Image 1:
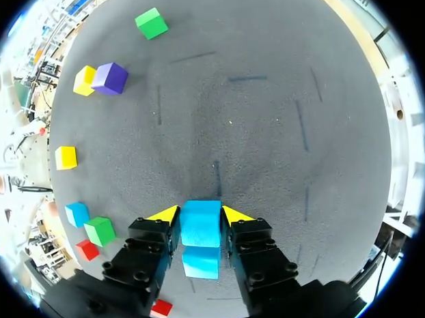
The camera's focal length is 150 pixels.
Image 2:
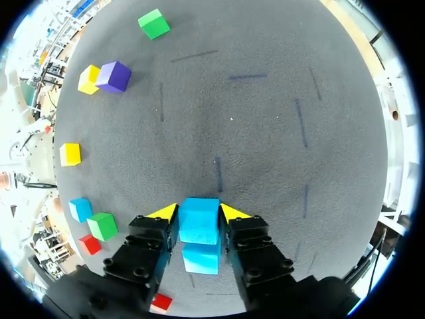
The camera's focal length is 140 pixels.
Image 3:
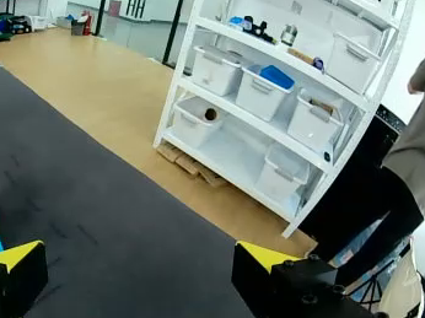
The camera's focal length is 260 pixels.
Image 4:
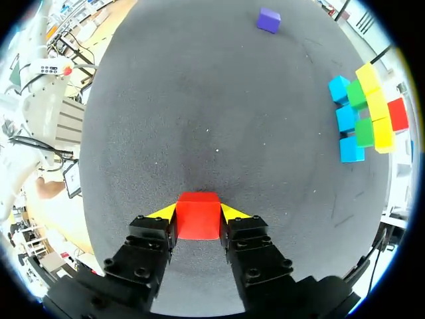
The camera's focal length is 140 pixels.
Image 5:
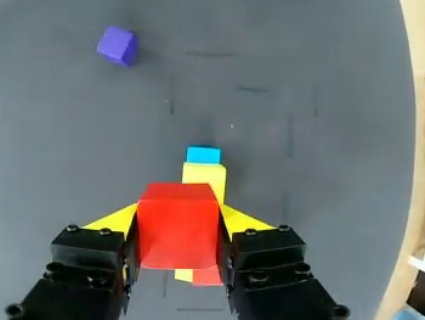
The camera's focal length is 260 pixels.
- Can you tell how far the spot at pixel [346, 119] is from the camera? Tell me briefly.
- Somewhere near 11.0 in.
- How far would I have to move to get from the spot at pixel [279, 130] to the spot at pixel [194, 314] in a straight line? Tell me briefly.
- About 9.7 in apart.
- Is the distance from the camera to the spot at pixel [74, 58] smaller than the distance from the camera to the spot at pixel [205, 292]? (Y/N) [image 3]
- N.
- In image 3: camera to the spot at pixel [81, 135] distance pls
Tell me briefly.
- 20.7 in, roughly.
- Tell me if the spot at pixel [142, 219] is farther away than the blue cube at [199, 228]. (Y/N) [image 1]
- N.
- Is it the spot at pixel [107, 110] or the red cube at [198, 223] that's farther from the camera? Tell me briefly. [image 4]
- The spot at pixel [107, 110] is deeper.
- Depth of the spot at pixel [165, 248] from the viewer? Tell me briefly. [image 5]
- Close to 3.7 in.
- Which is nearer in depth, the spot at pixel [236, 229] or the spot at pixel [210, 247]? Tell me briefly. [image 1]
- I'd say the spot at pixel [236, 229].
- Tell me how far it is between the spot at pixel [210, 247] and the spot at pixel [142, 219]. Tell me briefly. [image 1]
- The distance is about 2.5 in.
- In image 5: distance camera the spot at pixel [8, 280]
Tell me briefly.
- Close to 10.4 in.
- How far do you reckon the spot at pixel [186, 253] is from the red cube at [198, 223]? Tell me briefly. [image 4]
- approx 2.7 in
